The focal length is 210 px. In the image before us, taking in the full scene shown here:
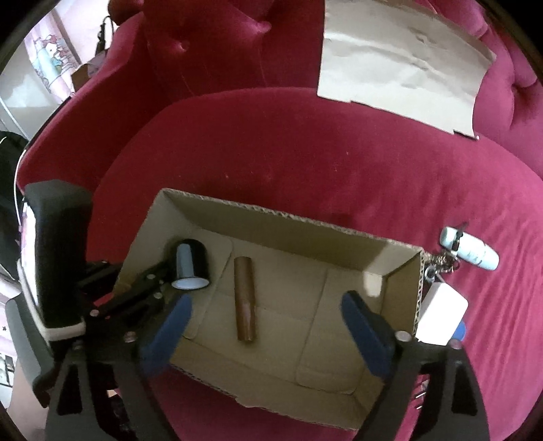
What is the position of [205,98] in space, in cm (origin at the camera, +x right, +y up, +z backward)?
(-12.9, 27.9, -34.9)

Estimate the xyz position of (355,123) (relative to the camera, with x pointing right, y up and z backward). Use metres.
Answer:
(0.121, 0.153, -0.242)

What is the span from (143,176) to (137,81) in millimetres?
282

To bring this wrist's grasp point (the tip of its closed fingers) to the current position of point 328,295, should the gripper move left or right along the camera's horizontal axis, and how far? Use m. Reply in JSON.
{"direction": "right", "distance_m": 0.049}

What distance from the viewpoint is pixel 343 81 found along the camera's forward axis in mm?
256

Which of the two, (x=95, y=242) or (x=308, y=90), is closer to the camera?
(x=95, y=242)

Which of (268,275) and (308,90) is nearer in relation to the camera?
(268,275)

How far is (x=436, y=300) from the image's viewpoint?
0.123 meters

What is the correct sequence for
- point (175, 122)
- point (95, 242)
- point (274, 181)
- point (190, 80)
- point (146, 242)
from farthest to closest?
point (190, 80) → point (175, 122) → point (95, 242) → point (274, 181) → point (146, 242)

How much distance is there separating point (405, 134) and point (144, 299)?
35.6cm

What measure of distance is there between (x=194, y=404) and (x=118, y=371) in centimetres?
15.5

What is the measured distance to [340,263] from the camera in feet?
0.551

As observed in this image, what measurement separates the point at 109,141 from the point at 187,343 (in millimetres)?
422

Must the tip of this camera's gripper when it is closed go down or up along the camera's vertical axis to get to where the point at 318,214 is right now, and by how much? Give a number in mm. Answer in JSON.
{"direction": "up", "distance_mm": 56}

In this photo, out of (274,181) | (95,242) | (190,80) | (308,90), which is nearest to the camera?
(274,181)

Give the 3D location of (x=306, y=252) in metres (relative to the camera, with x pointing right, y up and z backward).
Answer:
(0.033, -0.016, -0.174)

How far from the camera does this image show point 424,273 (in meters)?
0.150

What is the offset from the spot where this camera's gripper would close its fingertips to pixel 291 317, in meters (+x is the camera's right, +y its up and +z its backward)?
(0.018, -0.033, -0.037)

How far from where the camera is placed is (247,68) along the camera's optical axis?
315 millimetres

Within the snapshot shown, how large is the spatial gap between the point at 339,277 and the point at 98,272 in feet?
0.685

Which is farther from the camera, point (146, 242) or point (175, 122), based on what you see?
point (175, 122)

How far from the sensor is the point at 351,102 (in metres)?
0.264

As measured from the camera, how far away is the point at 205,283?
17.7cm

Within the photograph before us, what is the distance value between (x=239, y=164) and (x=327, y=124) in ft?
0.438

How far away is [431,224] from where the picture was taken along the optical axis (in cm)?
17.1

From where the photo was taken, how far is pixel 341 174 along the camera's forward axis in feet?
0.699

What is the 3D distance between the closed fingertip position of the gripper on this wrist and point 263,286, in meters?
0.052
